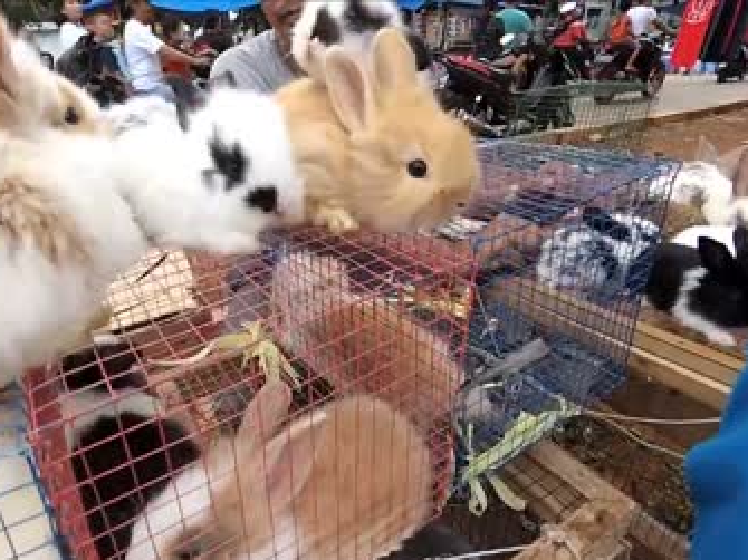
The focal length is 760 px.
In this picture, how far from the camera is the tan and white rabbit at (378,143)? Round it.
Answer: about 56 centimetres
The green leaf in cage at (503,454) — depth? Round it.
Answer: about 67 centimetres
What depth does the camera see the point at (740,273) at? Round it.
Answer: about 82 centimetres
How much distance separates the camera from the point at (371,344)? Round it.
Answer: about 61 centimetres
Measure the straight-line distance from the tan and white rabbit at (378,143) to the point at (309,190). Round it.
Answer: about 6 centimetres
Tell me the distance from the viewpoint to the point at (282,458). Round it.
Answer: about 50 centimetres
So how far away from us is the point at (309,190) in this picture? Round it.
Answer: about 57 centimetres
